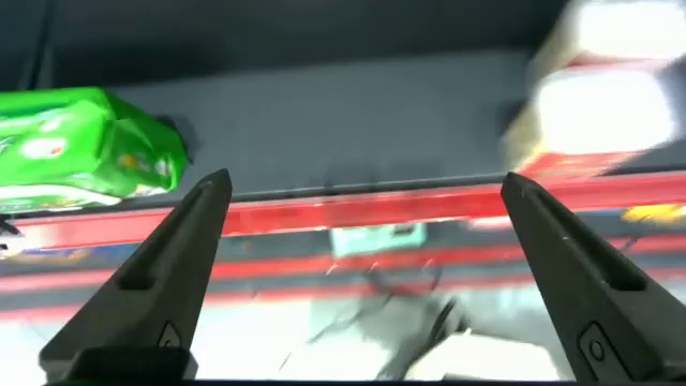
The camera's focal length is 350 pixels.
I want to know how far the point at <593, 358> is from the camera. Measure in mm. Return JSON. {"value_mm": 83}
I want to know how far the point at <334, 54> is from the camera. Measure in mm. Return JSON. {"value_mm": 354}
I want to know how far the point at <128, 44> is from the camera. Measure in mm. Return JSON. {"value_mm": 373}
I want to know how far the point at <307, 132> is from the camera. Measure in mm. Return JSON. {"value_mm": 330}
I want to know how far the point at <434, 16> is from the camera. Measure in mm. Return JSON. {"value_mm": 359}
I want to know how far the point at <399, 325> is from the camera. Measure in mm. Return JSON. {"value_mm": 1101}
